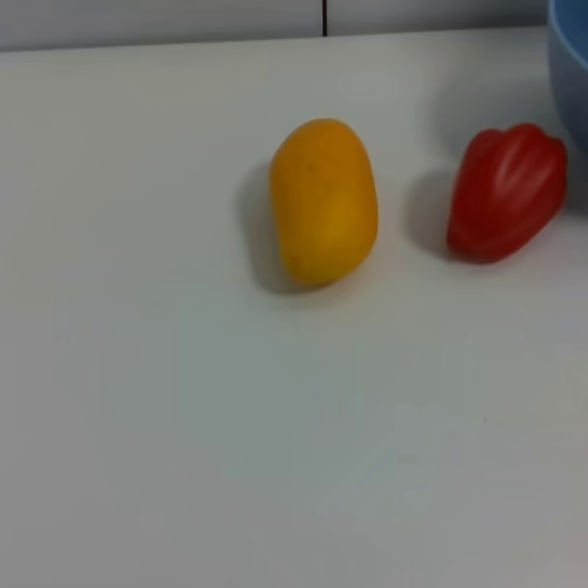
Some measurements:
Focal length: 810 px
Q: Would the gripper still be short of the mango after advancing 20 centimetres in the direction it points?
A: Yes
